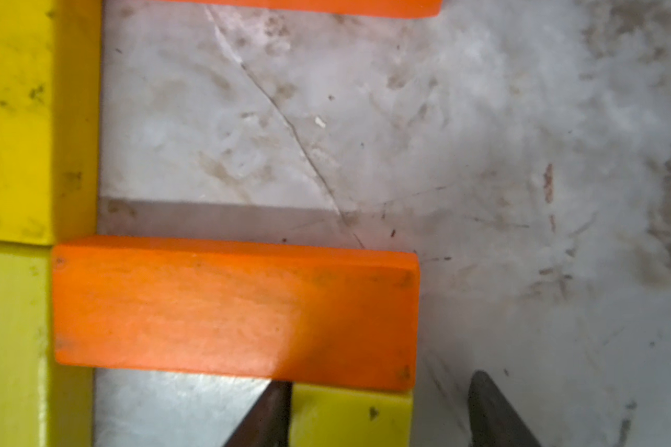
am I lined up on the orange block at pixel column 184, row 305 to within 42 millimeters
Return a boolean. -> false
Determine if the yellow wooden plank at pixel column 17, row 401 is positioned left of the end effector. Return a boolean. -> true
